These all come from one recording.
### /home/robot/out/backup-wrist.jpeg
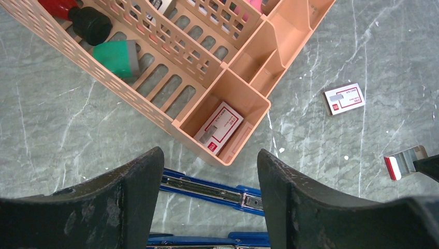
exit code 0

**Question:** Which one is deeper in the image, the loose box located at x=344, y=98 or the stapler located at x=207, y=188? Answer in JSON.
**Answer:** {"answer": "loose box"}

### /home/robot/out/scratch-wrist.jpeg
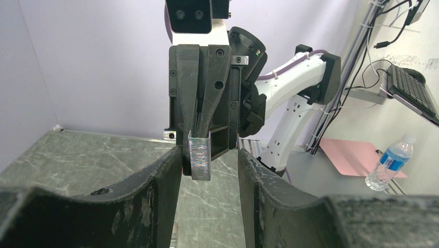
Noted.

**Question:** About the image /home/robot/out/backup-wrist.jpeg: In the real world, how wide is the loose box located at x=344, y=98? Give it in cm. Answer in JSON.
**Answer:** {"answer_cm": 4.0}

